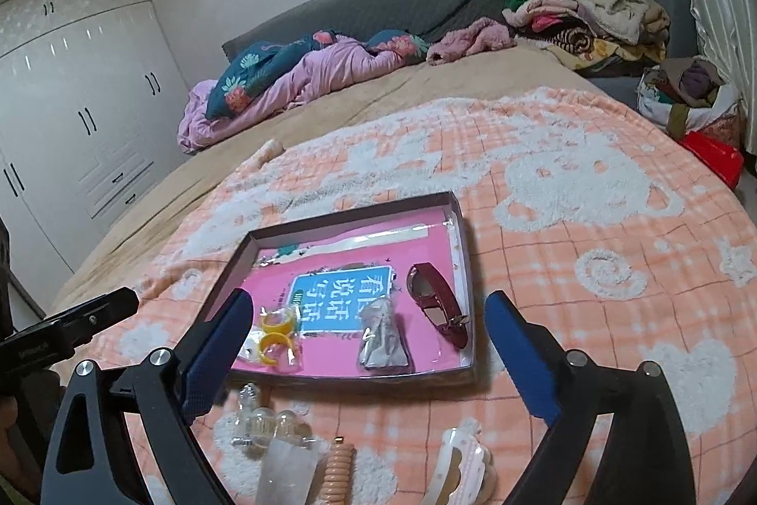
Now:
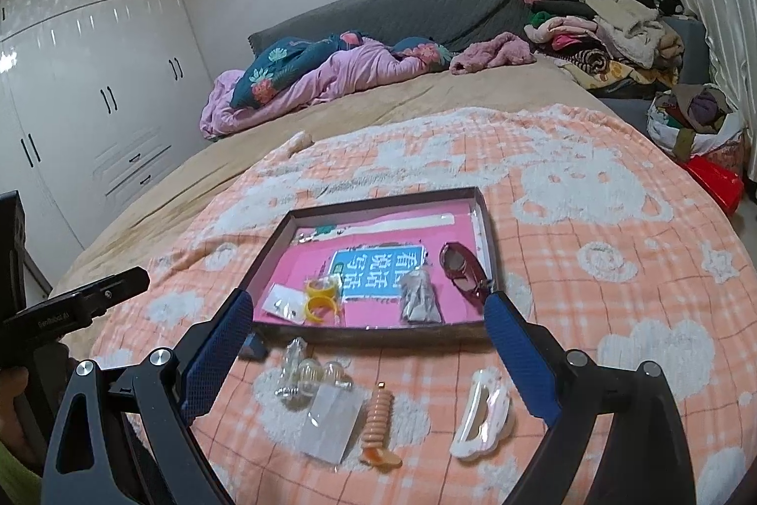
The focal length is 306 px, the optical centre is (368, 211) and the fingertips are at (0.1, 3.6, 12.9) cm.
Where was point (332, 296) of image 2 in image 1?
[288, 332]
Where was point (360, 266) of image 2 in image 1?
[320, 294]
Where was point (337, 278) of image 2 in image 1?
[294, 309]
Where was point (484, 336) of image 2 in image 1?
[458, 382]
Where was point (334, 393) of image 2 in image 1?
[286, 449]
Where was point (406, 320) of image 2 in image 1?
[363, 367]
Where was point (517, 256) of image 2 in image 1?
[501, 274]
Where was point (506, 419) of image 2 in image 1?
[481, 486]
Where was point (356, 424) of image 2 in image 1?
[314, 482]
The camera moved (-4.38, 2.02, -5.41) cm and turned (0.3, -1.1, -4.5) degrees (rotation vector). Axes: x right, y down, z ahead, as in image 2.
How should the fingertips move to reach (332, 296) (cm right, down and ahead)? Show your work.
Match in image 1: (288, 332)
Lens distortion: too large to triangulate
Depth by eye ≈ 34.4 cm
Right of the camera ≈ -4.1 cm
Down from the camera ≈ 9.9 cm
From the fingertips = (right, down, depth) - fingertips = (-4.1, 9.9, 34.4) - (0.1, 3.6, 12.9) = (-4.2, 6.3, 21.5) cm
Between the fingers? no
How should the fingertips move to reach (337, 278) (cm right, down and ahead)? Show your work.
Match in image 1: (294, 309)
Lens distortion: too large to triangulate
Depth by eye ≈ 37.1 cm
Right of the camera ≈ -3.9 cm
Down from the camera ≈ 8.3 cm
From the fingertips = (right, down, depth) - fingertips = (-3.9, 8.3, 37.1) - (0.1, 3.6, 12.9) = (-4.0, 4.7, 24.2) cm
Between the fingers? no
